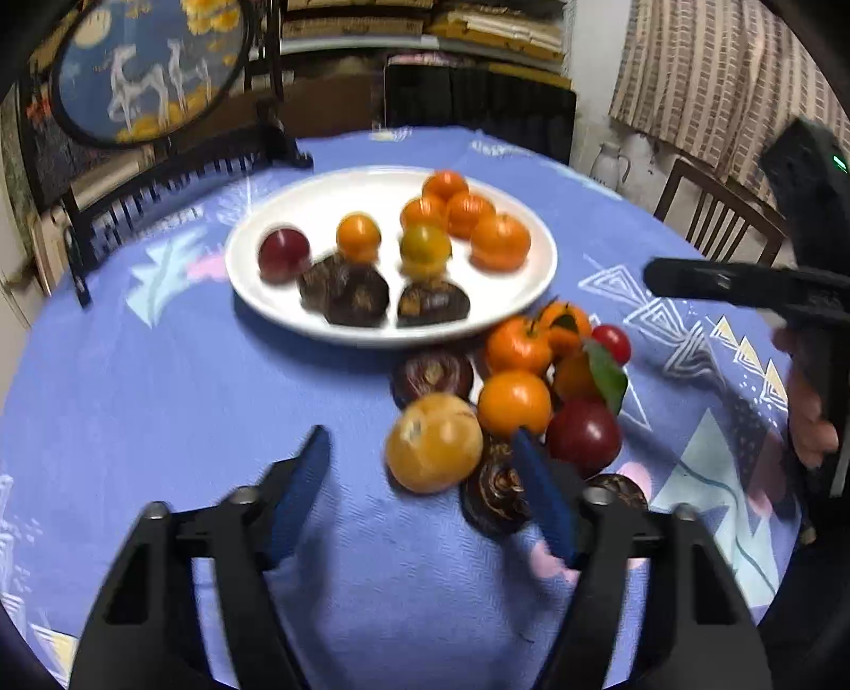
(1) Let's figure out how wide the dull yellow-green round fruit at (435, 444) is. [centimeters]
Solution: Probably around 4.1 cm.
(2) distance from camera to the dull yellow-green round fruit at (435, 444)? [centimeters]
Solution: About 12.2 cm from the camera.
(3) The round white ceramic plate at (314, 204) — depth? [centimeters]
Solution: Approximately 28.9 cm.
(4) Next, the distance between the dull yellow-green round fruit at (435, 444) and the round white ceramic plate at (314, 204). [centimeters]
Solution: Best guess: 26.9 cm.
